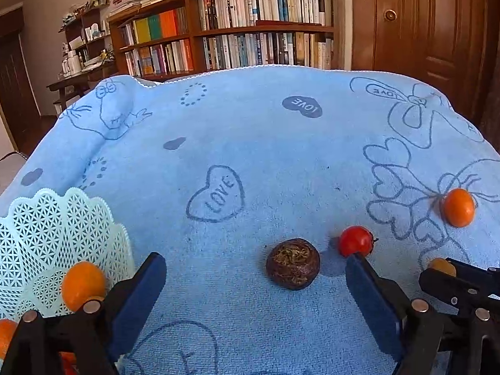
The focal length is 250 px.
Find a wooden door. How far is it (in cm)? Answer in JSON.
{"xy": [417, 6], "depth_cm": 77.6}
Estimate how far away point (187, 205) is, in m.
0.237
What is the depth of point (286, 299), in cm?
16.5
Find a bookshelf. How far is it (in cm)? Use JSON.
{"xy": [240, 30], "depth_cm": 111.4}
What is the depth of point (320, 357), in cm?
12.9
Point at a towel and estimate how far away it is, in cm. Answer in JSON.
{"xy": [257, 134], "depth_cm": 32.6}
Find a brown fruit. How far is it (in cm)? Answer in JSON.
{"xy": [293, 264], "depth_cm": 16.4}
